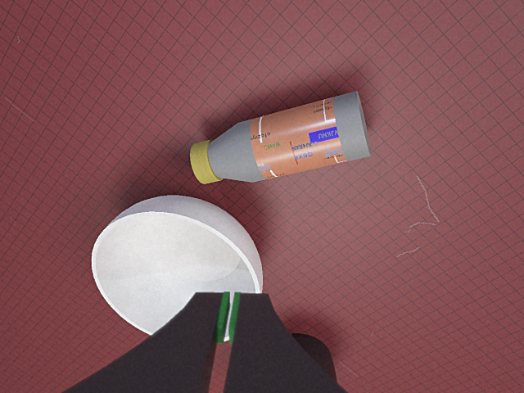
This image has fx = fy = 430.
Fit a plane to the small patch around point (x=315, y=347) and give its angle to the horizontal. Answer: Roughly 77°
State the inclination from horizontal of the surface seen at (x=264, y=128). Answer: Roughly 56°
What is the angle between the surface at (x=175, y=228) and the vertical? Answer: Roughly 90°
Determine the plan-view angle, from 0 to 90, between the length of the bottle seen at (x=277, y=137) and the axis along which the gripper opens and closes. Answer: Roughly 19°
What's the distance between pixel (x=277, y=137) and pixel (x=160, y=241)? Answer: Roughly 164 millimeters
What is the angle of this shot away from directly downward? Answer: Roughly 33°
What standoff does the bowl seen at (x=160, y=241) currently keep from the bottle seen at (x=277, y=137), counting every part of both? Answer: Roughly 14 millimeters
